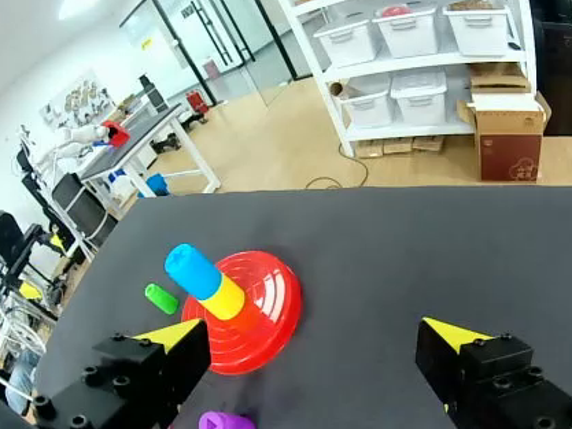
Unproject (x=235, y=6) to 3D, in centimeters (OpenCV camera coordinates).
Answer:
(-82.0, -294.1, 330.0)

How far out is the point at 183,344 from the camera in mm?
89

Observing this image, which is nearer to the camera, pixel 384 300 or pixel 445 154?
pixel 384 300

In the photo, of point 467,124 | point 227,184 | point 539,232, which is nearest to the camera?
point 539,232

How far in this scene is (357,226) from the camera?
378 millimetres

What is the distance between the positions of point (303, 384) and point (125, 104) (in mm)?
4878

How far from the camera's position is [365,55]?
130.8 centimetres

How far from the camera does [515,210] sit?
0.275 meters

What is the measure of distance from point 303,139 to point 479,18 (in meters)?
1.554

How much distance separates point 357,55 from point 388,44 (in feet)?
0.620

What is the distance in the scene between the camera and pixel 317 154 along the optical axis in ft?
6.418

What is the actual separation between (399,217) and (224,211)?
0.331 meters

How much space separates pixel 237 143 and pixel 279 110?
0.575 meters

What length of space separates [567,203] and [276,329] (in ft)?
1.293

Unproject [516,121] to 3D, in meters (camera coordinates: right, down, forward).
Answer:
(0.939, -0.406, 0.879)

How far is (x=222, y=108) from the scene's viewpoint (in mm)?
3962

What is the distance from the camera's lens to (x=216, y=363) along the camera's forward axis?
301 mm

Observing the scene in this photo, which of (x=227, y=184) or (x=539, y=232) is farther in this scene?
(x=227, y=184)

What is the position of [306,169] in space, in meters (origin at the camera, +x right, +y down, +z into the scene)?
(0.132, -0.298, 1.892)

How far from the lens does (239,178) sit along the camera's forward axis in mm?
2213

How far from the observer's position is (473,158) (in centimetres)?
128.1

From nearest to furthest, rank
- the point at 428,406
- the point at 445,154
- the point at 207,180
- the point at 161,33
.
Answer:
the point at 428,406
the point at 445,154
the point at 207,180
the point at 161,33
